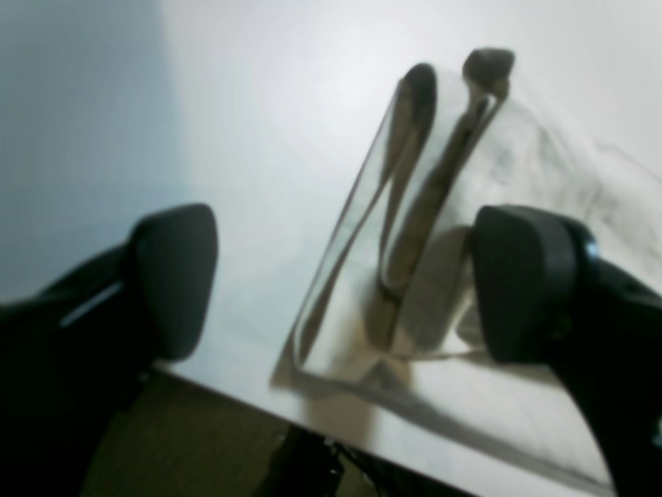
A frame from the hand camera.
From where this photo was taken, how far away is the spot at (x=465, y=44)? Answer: 6.2 inches, roughly.
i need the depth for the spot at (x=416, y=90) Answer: About 5.5 inches.
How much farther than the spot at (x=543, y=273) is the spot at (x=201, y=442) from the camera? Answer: 29.7 inches farther.
